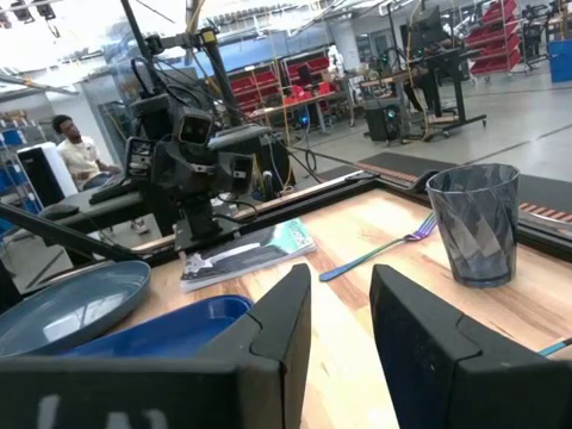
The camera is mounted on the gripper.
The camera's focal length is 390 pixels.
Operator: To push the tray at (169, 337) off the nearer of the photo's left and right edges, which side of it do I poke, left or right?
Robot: right
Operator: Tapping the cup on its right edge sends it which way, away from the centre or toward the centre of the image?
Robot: toward the centre
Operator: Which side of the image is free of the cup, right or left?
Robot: left
